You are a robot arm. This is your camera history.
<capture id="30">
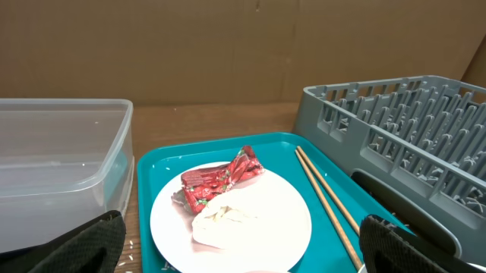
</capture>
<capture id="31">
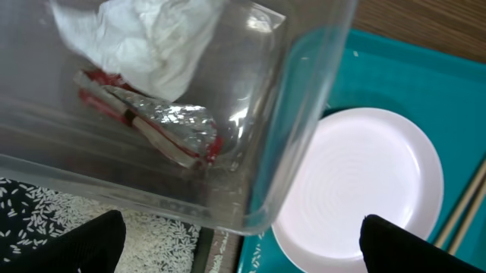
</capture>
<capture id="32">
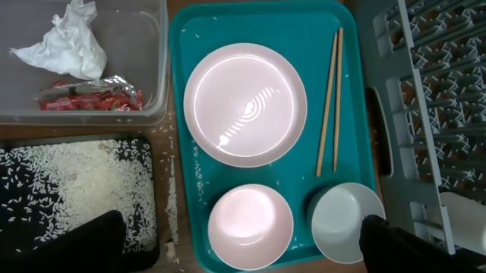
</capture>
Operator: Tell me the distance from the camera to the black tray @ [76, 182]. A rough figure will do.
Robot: 0.35 meters.
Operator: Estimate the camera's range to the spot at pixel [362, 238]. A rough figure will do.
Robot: 0.09 meters.
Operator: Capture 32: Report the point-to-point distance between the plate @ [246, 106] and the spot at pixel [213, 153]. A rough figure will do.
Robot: 0.09 meters.
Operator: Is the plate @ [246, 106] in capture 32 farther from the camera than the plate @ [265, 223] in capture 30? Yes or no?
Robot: Yes.
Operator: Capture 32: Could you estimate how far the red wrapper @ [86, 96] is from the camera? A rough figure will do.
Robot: 0.32 meters.
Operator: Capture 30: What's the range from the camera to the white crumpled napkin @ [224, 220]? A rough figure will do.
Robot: 0.27 meters.
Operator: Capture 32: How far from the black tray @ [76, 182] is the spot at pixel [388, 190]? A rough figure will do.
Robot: 0.48 meters.
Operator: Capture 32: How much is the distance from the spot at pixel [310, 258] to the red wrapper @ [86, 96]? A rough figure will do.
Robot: 0.40 meters.
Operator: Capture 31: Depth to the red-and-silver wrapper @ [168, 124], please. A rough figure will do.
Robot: 0.21 meters.
